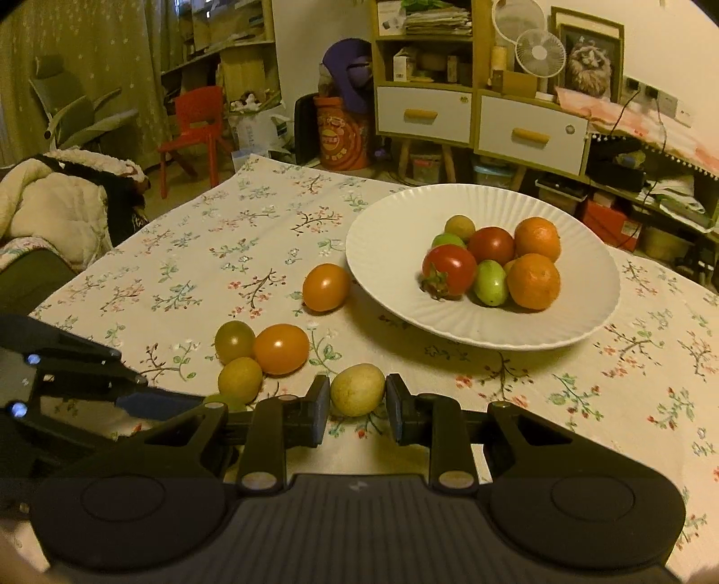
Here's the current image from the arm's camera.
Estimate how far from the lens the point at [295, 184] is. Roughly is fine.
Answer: 43 centimetres
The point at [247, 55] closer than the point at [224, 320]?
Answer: no
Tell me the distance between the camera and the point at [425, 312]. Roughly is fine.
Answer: 19 centimetres
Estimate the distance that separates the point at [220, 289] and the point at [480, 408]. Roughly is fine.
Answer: 22 centimetres
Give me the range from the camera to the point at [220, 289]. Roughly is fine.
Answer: 27 centimetres
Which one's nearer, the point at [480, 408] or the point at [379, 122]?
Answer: the point at [480, 408]
